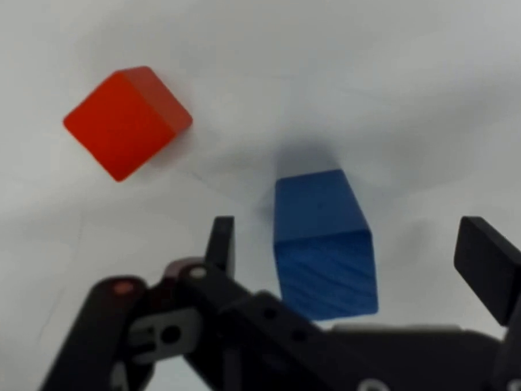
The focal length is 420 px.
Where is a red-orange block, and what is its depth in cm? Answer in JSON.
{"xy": [123, 124], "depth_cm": 14.2}
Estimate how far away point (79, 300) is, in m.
0.20
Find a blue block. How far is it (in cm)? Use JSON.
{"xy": [325, 247], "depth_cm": 12.3}
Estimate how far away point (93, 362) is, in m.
0.08
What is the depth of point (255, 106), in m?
0.17
